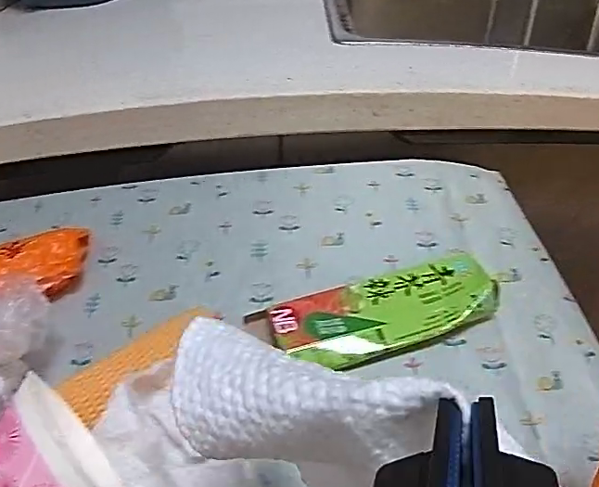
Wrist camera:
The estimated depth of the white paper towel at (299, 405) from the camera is 148 mm.
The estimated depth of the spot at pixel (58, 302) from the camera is 412 mm.
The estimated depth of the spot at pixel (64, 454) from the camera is 263 mm.
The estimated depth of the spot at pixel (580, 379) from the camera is 332 mm.
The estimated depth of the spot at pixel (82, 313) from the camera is 403 mm.
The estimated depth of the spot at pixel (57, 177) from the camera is 525 mm.
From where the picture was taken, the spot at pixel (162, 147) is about 519 mm away.
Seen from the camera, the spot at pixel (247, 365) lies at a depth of 162 mm.
